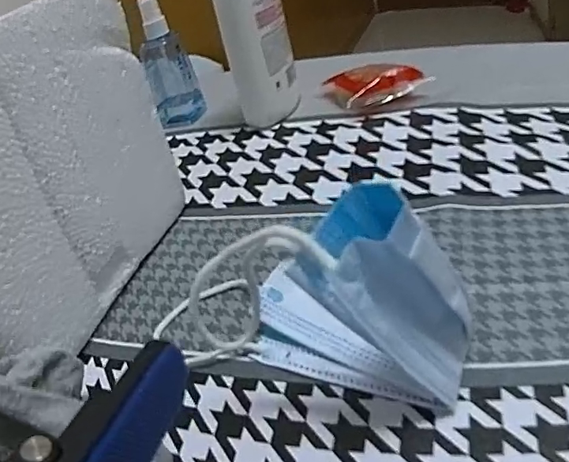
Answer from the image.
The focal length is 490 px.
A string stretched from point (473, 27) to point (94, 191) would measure one hundred twenty-seven inches.
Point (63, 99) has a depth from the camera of nine inches.
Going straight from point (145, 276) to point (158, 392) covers seven inches.
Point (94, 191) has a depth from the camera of ten inches.
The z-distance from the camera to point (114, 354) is nine inches.
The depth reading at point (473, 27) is one hundred thirteen inches.
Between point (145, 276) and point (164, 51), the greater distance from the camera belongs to point (164, 51).
